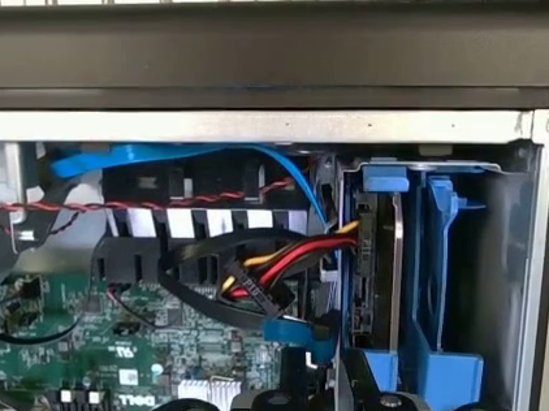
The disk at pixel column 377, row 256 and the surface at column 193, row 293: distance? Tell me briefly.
Somewhere around 7.3 centimeters.
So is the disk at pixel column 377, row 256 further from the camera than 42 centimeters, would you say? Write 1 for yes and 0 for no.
0
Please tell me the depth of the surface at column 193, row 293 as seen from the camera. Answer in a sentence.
The surface at column 193, row 293 sits about 18.8 centimeters away.
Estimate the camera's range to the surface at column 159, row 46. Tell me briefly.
Around 17.9 centimeters.
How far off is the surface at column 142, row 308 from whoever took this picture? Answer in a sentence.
It's 36.0 centimeters away.
